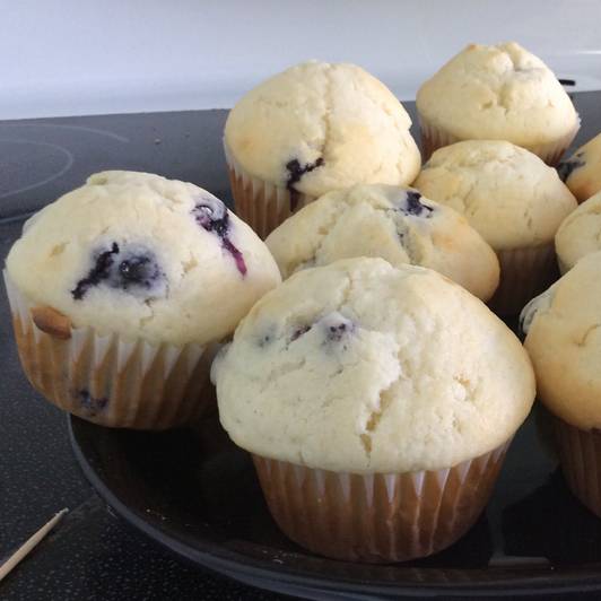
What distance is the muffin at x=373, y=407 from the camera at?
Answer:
about 276 millimeters
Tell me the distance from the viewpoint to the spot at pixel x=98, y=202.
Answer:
about 307 millimeters
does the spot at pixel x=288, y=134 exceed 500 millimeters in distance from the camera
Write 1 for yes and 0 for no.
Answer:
0
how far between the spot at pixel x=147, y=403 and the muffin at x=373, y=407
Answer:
about 68 millimeters
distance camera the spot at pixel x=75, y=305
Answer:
about 299 millimeters
